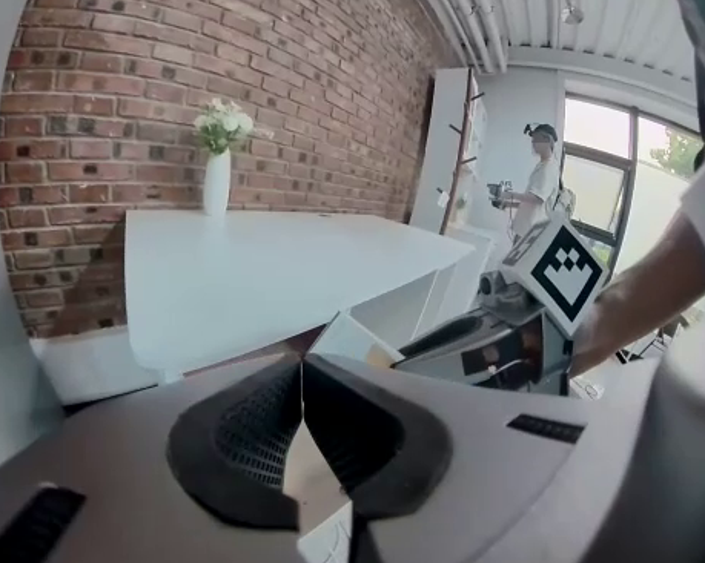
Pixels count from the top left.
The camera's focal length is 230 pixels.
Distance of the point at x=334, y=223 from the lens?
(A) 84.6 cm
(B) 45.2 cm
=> A
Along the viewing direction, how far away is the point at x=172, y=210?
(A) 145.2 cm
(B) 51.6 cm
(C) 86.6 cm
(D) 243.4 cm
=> B
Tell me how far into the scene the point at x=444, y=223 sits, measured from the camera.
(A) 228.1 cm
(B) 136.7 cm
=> B
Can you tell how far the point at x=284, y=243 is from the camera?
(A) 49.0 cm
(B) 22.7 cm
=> A
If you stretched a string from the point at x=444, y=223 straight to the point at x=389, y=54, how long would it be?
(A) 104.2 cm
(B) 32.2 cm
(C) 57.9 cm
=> A
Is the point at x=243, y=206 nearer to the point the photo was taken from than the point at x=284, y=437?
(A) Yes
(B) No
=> B
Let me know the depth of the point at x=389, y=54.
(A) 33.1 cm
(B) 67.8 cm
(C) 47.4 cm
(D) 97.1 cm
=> D
